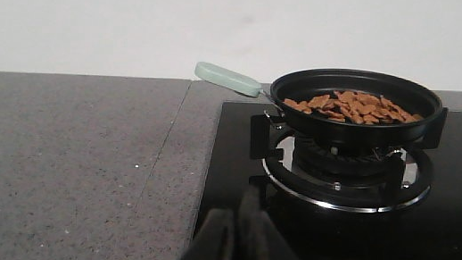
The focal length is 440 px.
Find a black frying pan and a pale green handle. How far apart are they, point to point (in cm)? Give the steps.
Black frying pan: at (358, 113), depth ≈ 43.1 cm
Pale green handle: at (228, 79), depth ≈ 39.6 cm
Gap in the image plane ≈ 12.9 cm
Depth gap = 43.1 - 39.6 = 3.5 cm
Total distance = √(gap in the image plane² + depth gap²) = √(12.9² + 3.5²) = 13.4 cm
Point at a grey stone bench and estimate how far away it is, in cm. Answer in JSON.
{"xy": [63, 197], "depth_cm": 42.2}
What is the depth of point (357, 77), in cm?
51.0
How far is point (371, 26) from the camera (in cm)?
67.8
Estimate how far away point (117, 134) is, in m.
0.545
